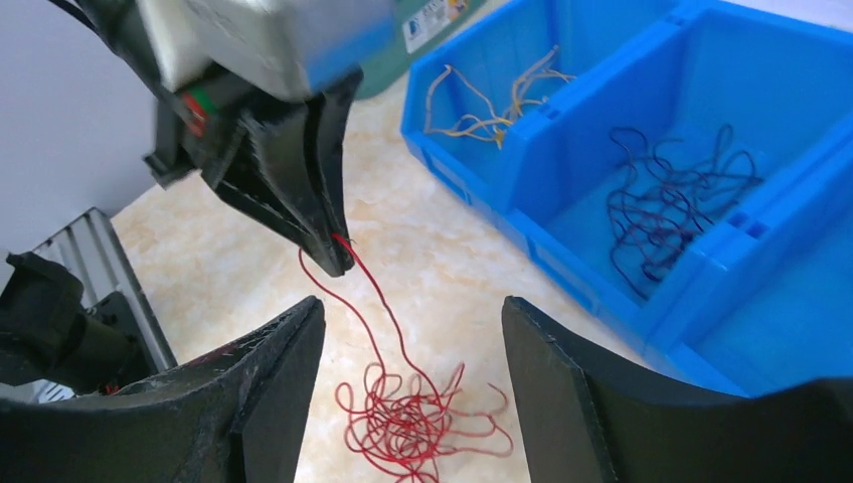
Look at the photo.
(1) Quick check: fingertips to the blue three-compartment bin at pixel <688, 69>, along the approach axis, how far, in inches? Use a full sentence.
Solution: Looking down the gripper's axis, the fingertips are behind the blue three-compartment bin at pixel <688, 69> by 10.8 in.
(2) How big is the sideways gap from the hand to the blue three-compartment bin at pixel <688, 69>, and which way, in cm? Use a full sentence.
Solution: Lining my fingers up with the blue three-compartment bin at pixel <688, 69> takes a sideways move of 23.2 cm right.
